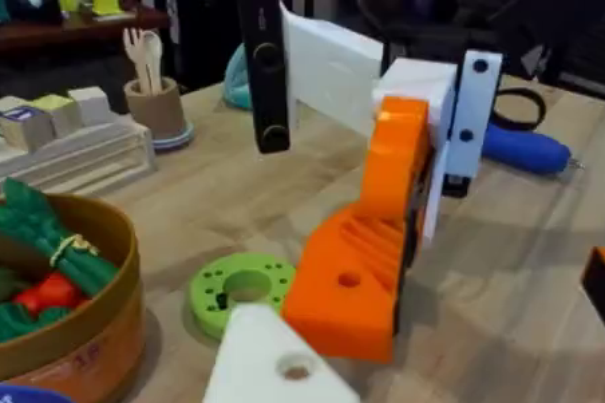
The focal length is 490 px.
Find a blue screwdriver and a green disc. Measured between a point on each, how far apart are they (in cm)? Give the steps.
Blue screwdriver: pixel (528, 149), depth ≈ 59.8 cm
Green disc: pixel (242, 287), depth ≈ 39.9 cm
Difference across the image ≈ 33.9 cm
Depth difference = 59.8 − 39.9 = 19.9 cm
Distance = √(difference across the image² + depth difference²) = √(33.9² + 19.9²) = 39.3 cm
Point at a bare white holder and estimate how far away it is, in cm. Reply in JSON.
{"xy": [268, 390], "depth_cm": 10.3}
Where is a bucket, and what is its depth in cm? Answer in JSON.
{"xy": [26, 315], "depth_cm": 28.1}
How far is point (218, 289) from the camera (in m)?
0.38
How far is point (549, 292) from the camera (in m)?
0.44
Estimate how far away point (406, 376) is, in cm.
35.1
